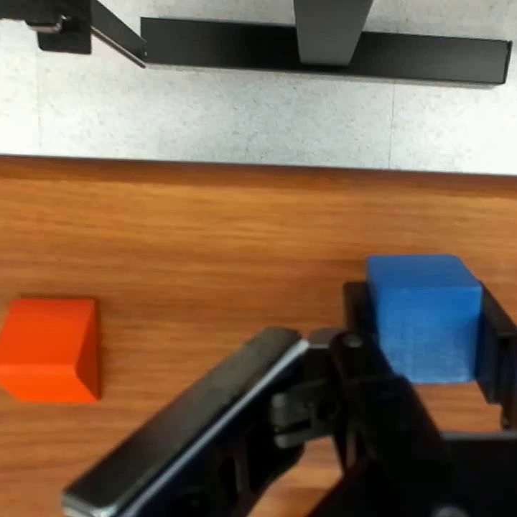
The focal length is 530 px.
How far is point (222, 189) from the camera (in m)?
0.185
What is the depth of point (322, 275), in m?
0.190
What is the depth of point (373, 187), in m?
0.186
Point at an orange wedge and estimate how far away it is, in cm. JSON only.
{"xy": [44, 352], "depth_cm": 17.5}
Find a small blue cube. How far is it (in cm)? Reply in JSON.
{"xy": [426, 326], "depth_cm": 14.5}
